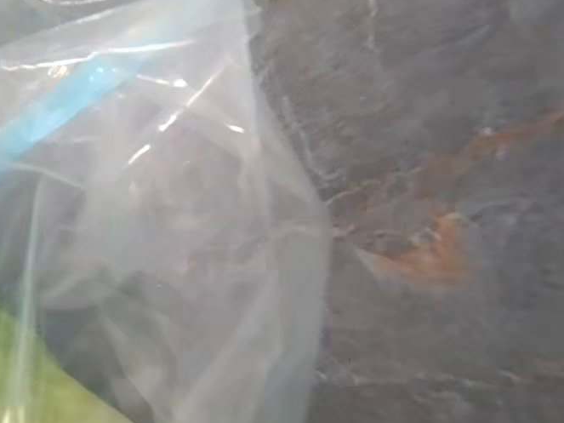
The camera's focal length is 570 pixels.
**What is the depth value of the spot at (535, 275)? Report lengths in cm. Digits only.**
12.6

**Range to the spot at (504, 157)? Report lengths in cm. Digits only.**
12.9

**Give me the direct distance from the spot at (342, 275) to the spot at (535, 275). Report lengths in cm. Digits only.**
3.4

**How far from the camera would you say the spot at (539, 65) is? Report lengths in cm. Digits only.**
12.7

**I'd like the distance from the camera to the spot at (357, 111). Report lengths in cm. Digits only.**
14.1

